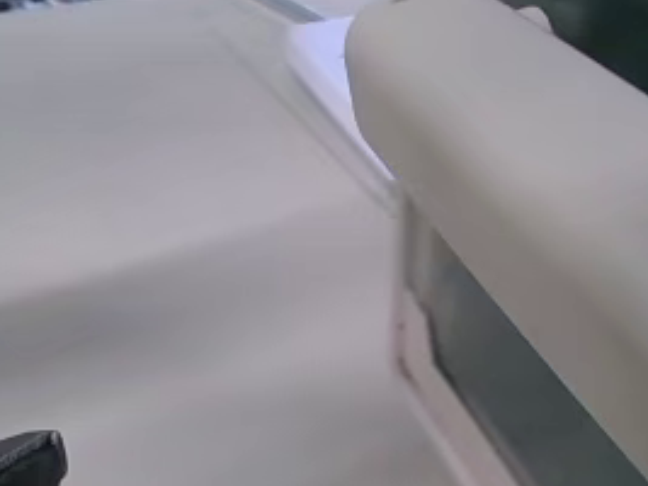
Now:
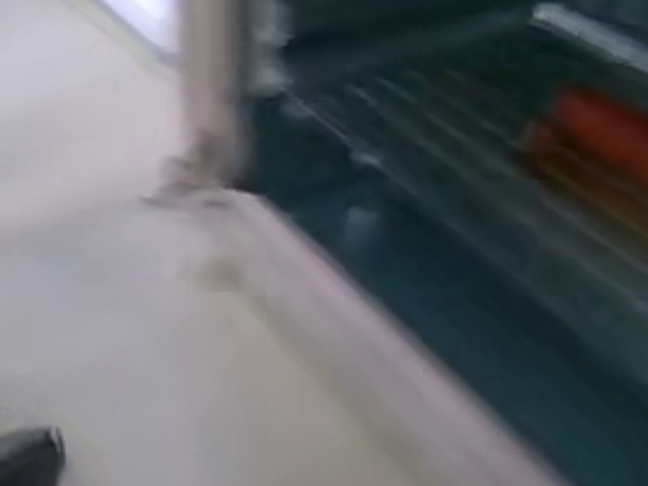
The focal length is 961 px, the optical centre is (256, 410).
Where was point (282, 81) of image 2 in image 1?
hidden
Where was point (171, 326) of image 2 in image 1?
out of view
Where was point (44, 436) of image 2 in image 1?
on the gripper
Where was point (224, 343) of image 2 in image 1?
out of view
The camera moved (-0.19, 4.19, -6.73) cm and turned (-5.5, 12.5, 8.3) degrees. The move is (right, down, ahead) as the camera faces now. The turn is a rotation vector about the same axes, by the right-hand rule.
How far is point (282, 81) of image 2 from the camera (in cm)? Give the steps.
In image 1: hidden, so can't triangulate
Depth by eye ≈ 34.5 cm
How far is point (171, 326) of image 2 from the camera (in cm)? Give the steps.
In image 1: out of view, so can't triangulate
Depth by eye ≈ 36.5 cm
